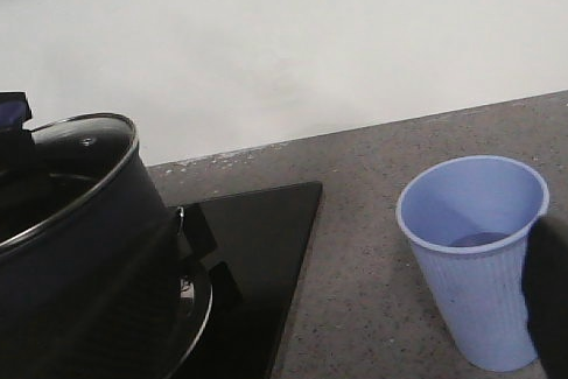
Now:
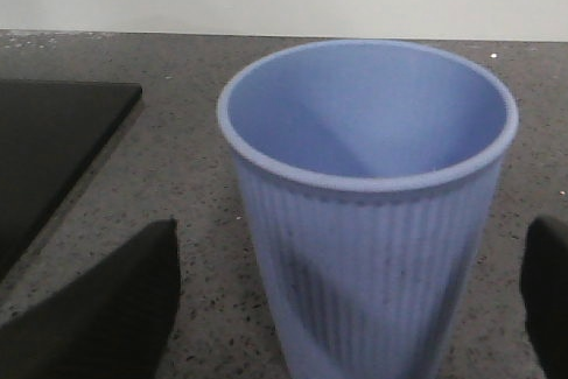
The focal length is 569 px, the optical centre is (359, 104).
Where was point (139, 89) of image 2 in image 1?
[320, 185]
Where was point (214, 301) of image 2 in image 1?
[407, 317]
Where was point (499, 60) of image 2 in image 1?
out of view
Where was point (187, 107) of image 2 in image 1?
[353, 191]
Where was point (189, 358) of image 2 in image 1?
[402, 350]
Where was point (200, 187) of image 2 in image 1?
[378, 247]
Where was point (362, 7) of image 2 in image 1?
[457, 88]
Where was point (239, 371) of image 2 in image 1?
[432, 354]
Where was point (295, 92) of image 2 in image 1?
[430, 195]
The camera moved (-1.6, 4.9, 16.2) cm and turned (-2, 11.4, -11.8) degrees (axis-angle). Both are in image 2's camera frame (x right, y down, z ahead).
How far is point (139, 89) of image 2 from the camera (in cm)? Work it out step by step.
In image 1: (320, 185)
Lens distortion: small
With the camera's turn undone = (320, 185) rotated by (2, -11.4, 11.8) degrees = (190, 146)
Disparity in y = 146 - 89 = 57 px
Pixels from centre = 146 - 104 = 42 px
Depth = (focal length * move down - pixels from centre * move ahead) / disparity = (569 * 4.9 - 42 * 16.2) / 57 = (2788.1 - 680.4) / 57 = 2107.7 / 57 = 37.0 cm
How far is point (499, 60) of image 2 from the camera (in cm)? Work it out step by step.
In image 1: out of view, so can't triangulate
Depth ≈ 43.8 cm
